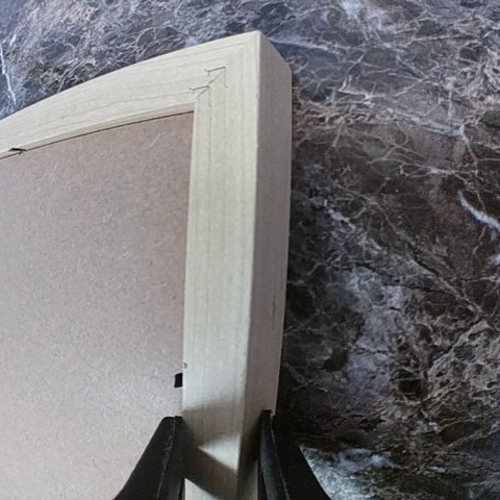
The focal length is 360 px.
Q: In the robot's wrist image, does the tool tip move up or down to aim at the marble? Reply in plain English.
A: Per the wrist feed, pointing the jaws at the marble needs a move up.
Q: Sideways adjustment for the marble (cm)? Reply in plain English.
A: The side-to-side move that centers the gripper on the marble is 5.4 cm to the right.
Q: what depth is the marble at
Answer in cm. Reply in plain English.
A: In this image, the depth of the marble is roughly 8.1 cm.
